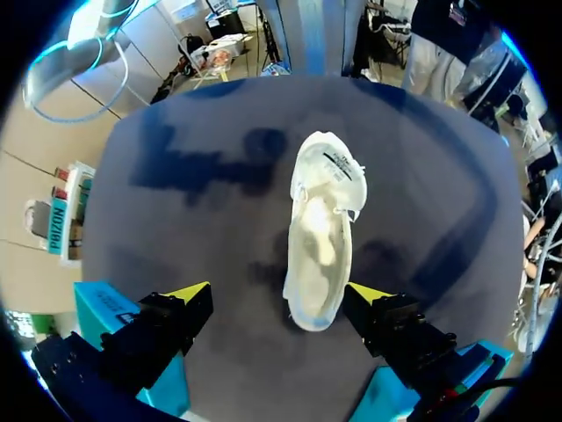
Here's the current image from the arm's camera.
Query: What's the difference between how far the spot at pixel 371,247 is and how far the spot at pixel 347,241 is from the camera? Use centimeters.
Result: 8.9 centimetres, approximately.
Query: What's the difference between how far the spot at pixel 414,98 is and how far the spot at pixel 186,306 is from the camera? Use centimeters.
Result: 24.0 centimetres, approximately.
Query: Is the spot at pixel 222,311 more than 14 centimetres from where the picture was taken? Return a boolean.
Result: True
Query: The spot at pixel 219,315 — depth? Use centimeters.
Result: About 29.8 centimetres.
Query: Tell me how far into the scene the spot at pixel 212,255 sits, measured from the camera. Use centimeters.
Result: Roughly 32.1 centimetres.
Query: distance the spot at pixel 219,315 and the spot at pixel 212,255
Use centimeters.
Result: Around 11.5 centimetres, point to point.
